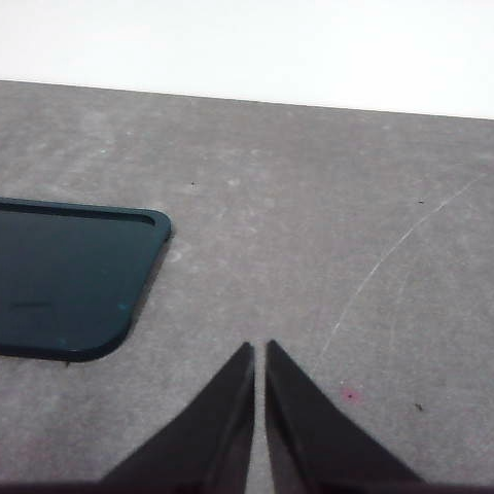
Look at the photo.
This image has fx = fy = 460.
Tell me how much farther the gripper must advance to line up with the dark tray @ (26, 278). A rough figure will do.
18 cm or so.
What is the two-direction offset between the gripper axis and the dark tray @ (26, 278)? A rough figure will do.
Go 16 cm left and 6 cm down.
